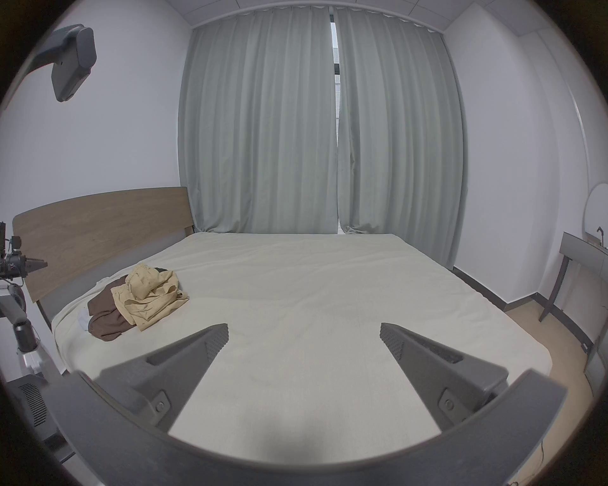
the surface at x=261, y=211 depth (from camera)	4.8 ft
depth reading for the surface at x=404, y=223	4.6 ft
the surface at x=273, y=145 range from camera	4.1 ft
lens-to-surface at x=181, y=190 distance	4.3 ft
